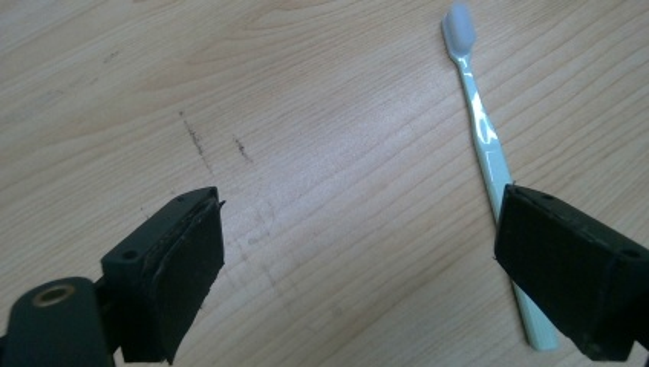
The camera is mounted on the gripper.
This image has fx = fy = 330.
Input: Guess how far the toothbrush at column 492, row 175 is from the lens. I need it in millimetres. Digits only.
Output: 176
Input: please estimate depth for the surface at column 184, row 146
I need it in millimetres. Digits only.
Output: 187
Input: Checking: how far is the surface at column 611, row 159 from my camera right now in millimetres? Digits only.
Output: 180
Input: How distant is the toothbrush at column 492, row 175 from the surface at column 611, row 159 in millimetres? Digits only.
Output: 68
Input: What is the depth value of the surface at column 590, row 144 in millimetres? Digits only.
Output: 182
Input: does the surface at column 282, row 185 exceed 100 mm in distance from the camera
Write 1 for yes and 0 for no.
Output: 1
